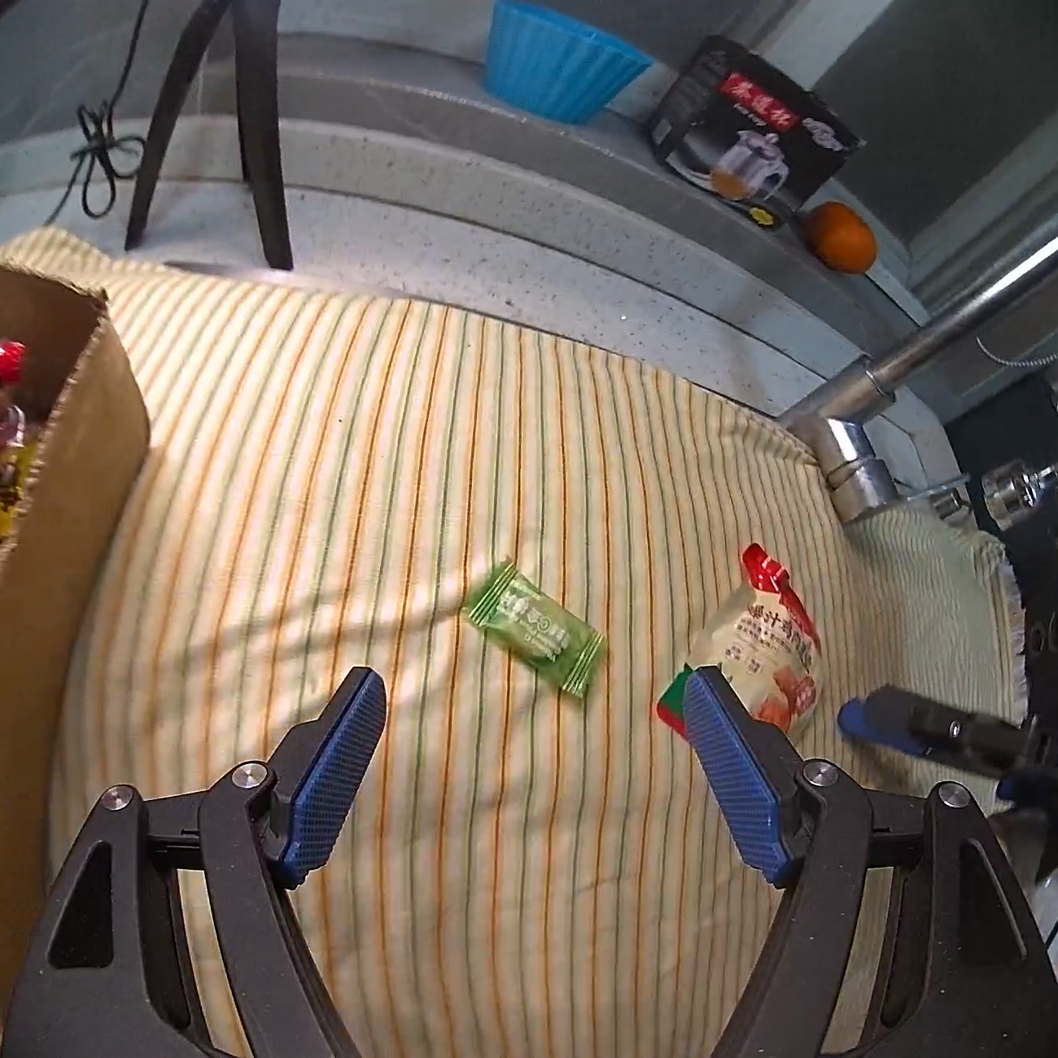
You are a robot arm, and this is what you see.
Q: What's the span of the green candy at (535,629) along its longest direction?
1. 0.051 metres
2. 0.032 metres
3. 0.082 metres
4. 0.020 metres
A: 1
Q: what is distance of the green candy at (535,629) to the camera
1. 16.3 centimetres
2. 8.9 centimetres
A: 1
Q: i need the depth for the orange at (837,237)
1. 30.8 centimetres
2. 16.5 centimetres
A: 1
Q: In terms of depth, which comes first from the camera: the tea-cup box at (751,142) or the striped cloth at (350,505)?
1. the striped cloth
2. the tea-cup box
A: 1
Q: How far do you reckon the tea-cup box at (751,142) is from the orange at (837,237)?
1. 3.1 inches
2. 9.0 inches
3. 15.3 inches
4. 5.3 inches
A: 4
